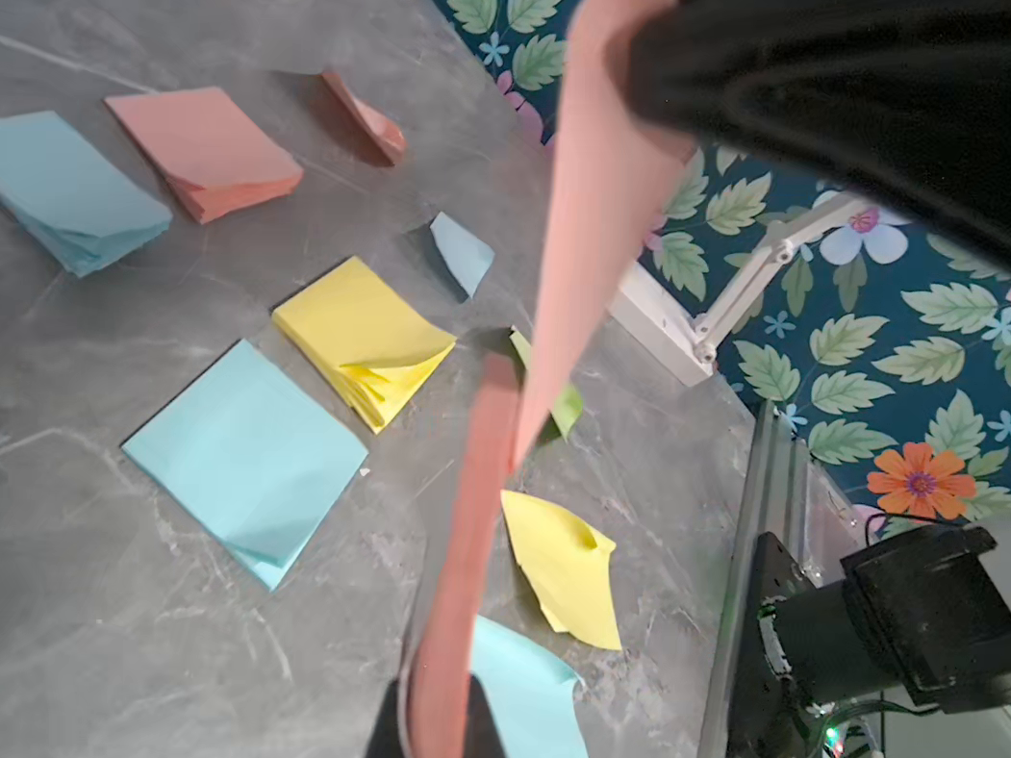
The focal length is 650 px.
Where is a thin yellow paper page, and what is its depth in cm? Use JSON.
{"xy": [352, 324], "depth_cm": 34.6}
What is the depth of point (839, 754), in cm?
42.9
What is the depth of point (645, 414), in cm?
52.2
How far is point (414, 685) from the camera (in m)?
0.075
